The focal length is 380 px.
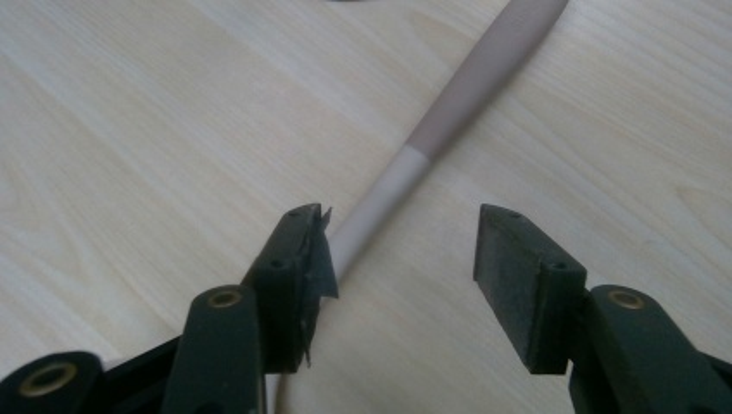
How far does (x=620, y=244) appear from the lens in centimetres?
15.6

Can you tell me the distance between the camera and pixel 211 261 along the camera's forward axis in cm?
16.4

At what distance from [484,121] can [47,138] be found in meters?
0.21

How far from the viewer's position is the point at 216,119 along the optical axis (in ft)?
0.59

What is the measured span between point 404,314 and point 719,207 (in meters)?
0.14

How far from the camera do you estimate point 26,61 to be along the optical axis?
19.0 centimetres

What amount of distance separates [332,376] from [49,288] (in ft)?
0.43

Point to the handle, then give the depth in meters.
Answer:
(466, 95), 0.168 meters

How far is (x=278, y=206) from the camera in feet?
0.55

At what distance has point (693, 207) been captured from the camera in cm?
15.7

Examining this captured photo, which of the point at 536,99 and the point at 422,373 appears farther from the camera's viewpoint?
the point at 536,99

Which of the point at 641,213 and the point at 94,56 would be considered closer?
the point at 641,213

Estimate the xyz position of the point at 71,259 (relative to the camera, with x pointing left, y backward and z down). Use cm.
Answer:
(13.2, -16.7, 2.4)

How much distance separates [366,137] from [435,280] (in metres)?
0.07

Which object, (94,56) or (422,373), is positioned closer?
(422,373)

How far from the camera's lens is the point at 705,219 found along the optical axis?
156 millimetres

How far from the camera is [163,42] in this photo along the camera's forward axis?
0.19 meters

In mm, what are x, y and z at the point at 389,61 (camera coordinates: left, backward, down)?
(-12, -180, -70)
